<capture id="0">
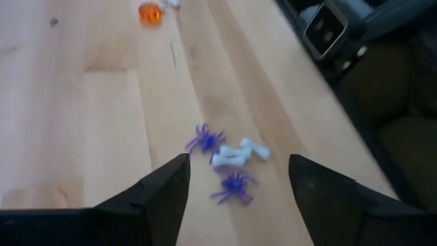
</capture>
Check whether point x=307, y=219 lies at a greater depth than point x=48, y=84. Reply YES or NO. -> NO
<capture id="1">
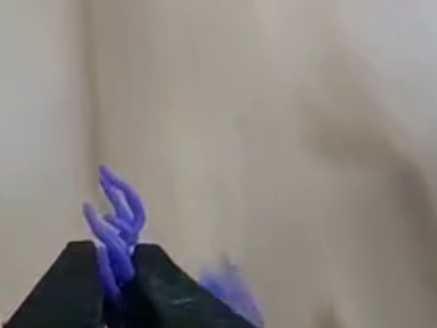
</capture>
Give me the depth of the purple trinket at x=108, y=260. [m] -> 0.098 m
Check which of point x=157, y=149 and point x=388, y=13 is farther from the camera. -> Point x=388, y=13
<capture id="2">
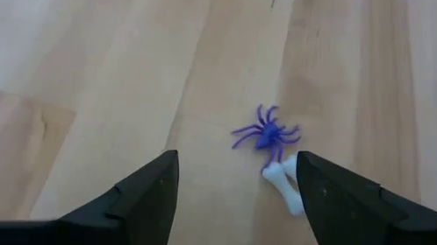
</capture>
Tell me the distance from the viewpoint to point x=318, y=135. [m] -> 0.142 m
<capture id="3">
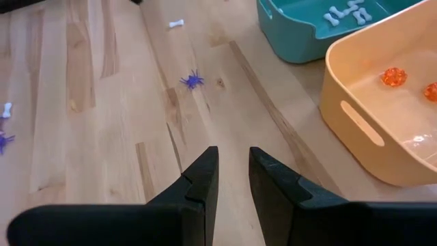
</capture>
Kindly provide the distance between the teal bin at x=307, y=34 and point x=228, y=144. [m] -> 0.147 m
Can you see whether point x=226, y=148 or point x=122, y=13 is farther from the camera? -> Point x=122, y=13
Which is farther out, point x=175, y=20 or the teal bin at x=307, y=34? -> Point x=175, y=20
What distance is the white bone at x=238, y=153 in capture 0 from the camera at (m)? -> 0.173 m
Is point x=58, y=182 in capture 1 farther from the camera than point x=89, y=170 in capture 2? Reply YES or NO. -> YES
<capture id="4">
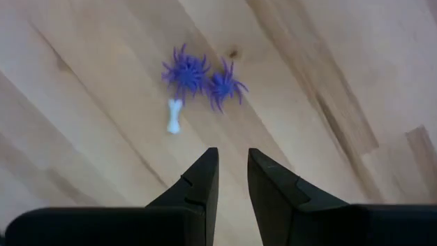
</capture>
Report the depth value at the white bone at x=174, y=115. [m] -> 0.157 m
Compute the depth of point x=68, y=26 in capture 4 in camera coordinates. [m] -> 0.144 m
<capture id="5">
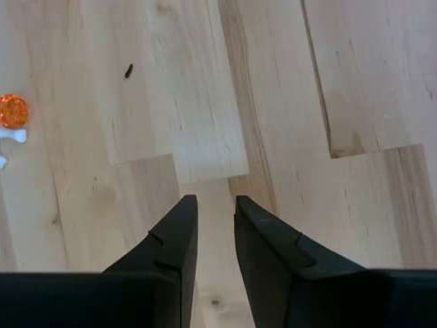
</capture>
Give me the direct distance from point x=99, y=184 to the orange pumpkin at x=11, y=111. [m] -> 0.080 m
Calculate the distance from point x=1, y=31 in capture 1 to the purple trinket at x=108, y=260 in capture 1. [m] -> 0.219 m
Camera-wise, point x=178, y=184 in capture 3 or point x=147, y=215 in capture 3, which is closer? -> Point x=147, y=215 in capture 3
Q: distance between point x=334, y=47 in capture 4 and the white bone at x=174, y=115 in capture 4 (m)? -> 0.110 m
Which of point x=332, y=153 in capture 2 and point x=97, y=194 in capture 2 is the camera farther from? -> Point x=332, y=153 in capture 2
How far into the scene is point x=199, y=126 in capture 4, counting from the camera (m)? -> 0.162 m
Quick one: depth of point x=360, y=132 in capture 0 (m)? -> 0.207 m
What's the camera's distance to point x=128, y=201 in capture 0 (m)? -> 0.061 m
